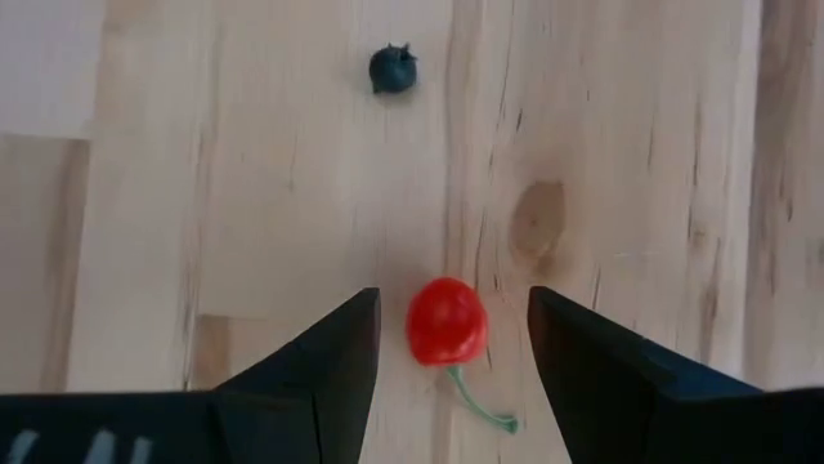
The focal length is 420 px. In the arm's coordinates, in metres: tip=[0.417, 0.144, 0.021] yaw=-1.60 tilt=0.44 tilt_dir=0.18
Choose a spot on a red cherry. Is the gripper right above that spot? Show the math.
Red cherry: pixel (446, 321)
Where the gripper would land: (461, 305)
Gap right in the image ≈ -0.004 m
Gap up in the image ≈ -0.004 m
Image right, in the arm's axes = (cos(yaw), sin(yaw)) = (cos(-1.60), sin(-1.60)) = (-0.029, -1.000)
Image up, in the arm's axes = (-sin(yaw), cos(yaw)) = (1.000, -0.029)
Move = gap right · image right + gap up · image up = -0.004 · (-0.029, -1.000) + (-0.004) · (1.000, -0.029) = (-0.004, 0.004) m
New position = tip + move = (0.417, 0.144) + (-0.004, 0.004) = (0.413, 0.148) m
Distance to move = √((-0.004)² + 0.004²) = 0.006 m
Lined up (within 0.02 m)? 0.006 < 0.02, so yes
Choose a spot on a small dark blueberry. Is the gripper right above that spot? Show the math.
Small dark blueberry: pixel (392, 68)
Where the gripper would land: (461, 305)
Gap right in the image ≈ -0.021 m
Gap up in the image ≈ 0.069 m
Image right, in the arm's axes = (cos(yaw), sin(yaw)) = (cos(-1.60), sin(-1.60)) = (-0.029, -1.000)
Image up, in the arm's axes = (-sin(yaw), cos(yaw)) = (1.000, -0.029)
Move = gap right · image right + gap up · image up = -0.021 · (-0.029, -1.000) + 0.069 · (1.000, -0.029) = (0.070, 0.019) m
New position = tip + move = (0.417, 0.144) + (0.070, 0.019) = (0.487, 0.163) m
Distance to move = √(0.070² + 0.019²) = 0.073 m
Lined up (within 0.02 m)? 0.073 ≥ 0.02, so no
